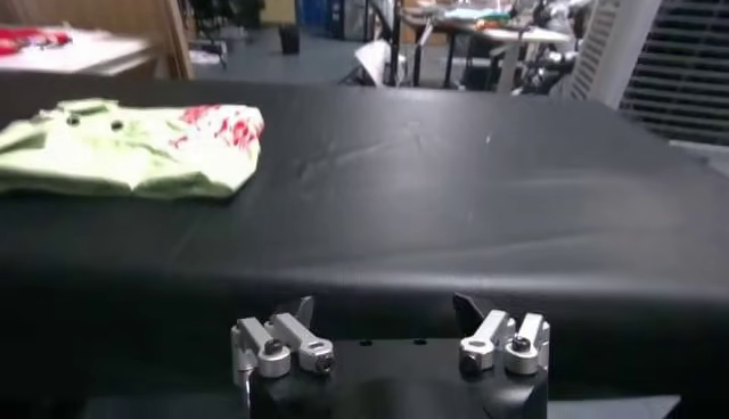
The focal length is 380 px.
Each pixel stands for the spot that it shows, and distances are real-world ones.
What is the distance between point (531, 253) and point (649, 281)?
92 millimetres

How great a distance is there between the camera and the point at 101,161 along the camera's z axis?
38.2cm

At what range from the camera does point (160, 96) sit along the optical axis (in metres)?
0.662

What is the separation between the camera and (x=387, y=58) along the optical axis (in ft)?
11.200

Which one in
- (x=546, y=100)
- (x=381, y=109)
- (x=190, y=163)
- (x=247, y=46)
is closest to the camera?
(x=190, y=163)

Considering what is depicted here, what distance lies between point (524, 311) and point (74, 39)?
4.487 feet

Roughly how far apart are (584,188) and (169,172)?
1.499 feet

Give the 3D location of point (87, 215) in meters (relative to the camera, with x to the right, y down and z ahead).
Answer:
(-0.259, 0.001, 0.343)

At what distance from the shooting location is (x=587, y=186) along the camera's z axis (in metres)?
0.438

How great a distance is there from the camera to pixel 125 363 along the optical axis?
29.2cm

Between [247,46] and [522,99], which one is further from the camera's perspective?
[247,46]

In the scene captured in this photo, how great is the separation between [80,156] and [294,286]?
0.283 meters

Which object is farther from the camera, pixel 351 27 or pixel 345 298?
pixel 351 27

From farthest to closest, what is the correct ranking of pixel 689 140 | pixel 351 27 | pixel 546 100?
pixel 351 27
pixel 689 140
pixel 546 100

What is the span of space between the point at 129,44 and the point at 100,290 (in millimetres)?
1130

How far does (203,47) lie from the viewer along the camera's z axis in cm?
476.2

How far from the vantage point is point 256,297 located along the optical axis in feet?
0.916

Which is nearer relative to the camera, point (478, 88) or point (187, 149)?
point (187, 149)

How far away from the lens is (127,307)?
0.277 m

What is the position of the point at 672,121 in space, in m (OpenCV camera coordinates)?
(0.919, -0.281, 1.114)

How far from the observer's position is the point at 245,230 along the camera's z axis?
337 mm

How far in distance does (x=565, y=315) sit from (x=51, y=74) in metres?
0.981

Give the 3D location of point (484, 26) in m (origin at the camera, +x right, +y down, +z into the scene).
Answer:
(0.524, -0.836, 1.655)
